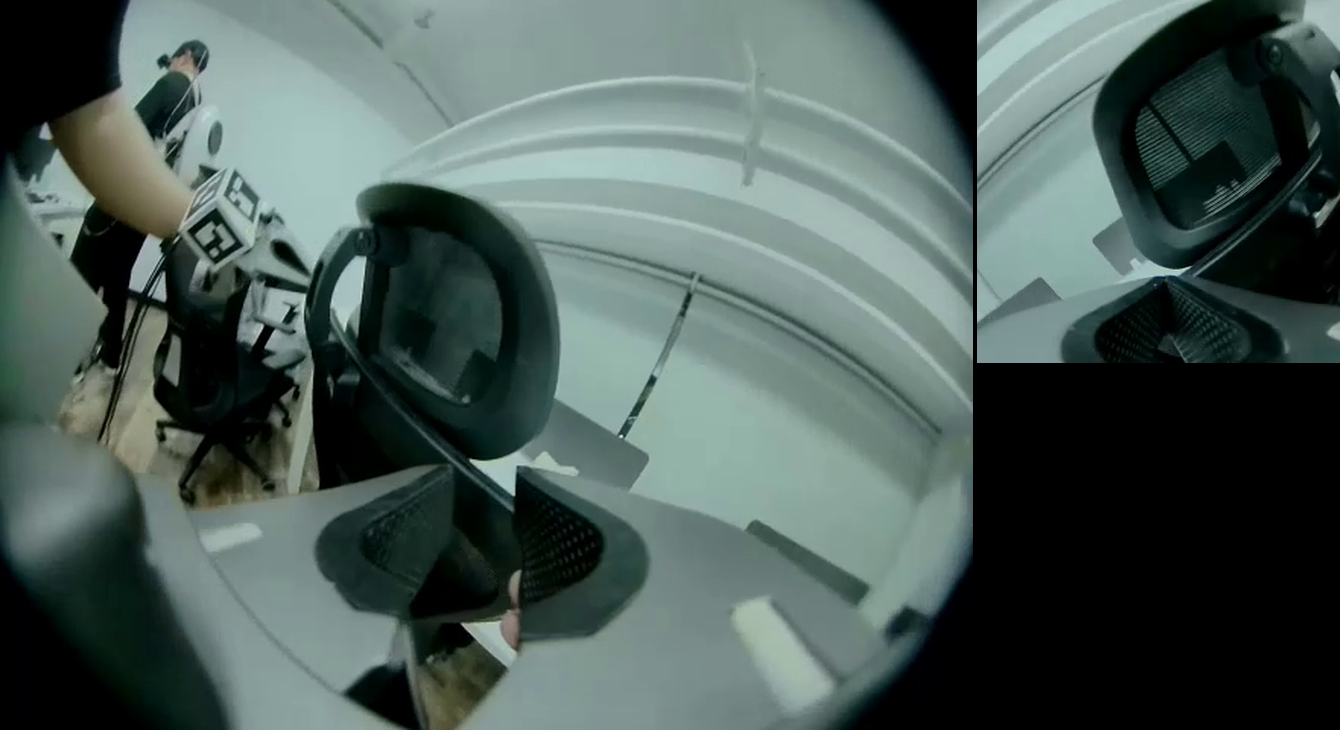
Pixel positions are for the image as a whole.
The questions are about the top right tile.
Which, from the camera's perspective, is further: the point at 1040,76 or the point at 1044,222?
the point at 1044,222

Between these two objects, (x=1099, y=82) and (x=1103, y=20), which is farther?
(x=1099, y=82)

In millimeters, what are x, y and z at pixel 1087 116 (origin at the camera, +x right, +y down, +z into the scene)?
(-445, -412, 1089)

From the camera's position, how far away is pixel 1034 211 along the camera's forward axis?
1034mm

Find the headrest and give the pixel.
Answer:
[1213,153]

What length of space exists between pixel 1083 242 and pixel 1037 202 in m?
0.39

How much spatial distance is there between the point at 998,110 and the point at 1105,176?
2.528ft

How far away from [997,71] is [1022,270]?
1.23m

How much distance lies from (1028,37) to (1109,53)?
47.5 centimetres

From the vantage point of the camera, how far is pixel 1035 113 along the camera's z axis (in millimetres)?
983

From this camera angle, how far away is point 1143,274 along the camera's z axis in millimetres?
753

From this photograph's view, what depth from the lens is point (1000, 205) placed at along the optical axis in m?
1.00

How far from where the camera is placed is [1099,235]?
2.647 ft

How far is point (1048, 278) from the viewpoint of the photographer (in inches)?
40.69

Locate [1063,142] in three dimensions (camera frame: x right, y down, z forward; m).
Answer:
(-0.586, -0.248, 1.068)

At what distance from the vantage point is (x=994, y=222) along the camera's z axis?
993mm

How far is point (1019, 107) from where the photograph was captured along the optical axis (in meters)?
0.88

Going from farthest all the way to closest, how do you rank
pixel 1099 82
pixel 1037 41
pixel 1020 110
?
pixel 1099 82 > pixel 1020 110 > pixel 1037 41
